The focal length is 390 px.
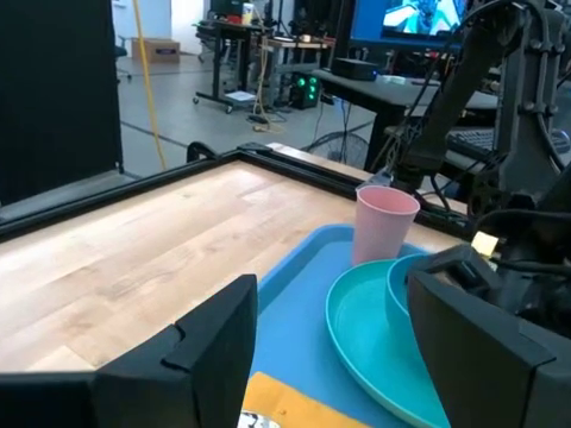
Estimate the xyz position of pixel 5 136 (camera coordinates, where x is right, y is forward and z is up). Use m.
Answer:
(-1.498, 2.078, 0.416)

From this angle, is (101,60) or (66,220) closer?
(66,220)

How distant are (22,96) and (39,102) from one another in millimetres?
98

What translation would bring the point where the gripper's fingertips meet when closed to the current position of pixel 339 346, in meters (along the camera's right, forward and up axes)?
(0.039, 0.251, -0.105)

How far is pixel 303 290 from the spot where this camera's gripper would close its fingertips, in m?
0.381

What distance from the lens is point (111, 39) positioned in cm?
239.3

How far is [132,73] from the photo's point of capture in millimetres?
5108

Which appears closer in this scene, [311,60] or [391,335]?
[391,335]

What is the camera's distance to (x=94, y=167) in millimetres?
2659

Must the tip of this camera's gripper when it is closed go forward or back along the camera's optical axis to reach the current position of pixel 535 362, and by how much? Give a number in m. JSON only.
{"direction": "back", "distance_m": 0.051}

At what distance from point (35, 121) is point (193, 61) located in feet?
12.037

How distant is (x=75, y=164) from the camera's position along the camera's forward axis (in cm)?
252.0

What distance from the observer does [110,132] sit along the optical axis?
2.660m

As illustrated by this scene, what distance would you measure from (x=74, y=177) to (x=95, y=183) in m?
0.139

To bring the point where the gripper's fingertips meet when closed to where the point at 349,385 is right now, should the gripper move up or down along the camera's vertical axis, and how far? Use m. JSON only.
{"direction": "down", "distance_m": 0.143}

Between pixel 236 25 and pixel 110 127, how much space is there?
8.123 ft

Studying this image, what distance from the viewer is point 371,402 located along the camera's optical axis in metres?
0.348

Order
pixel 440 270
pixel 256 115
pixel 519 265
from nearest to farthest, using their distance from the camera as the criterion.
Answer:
pixel 440 270 < pixel 519 265 < pixel 256 115

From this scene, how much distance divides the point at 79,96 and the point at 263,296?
2.408 metres

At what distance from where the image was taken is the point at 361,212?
506mm

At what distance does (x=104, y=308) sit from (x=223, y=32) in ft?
15.421

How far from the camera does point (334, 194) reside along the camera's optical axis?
78.0cm

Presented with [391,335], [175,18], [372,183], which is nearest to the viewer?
[391,335]

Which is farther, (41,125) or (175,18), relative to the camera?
(175,18)

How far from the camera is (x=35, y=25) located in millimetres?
1993

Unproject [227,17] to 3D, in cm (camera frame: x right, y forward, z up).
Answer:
(-67.7, 455.2, 231.4)

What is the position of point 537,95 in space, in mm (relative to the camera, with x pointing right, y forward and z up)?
(251, 377, 118)
